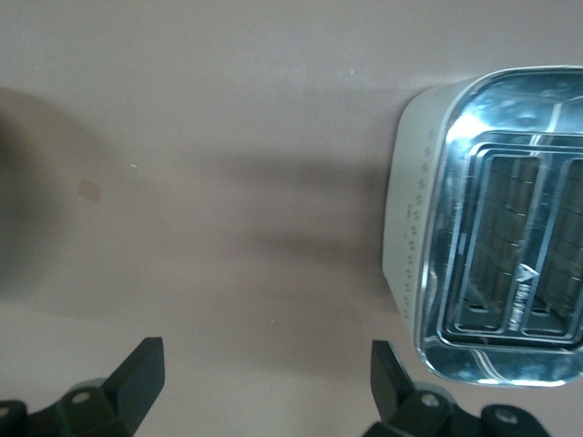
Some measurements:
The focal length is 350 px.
* **wrist-cam vertical offset from the gripper's centerline to the toaster at pixel (492, 247):** 22 mm up
* **the toaster at pixel (492, 247) sideways correction:** 177 mm right
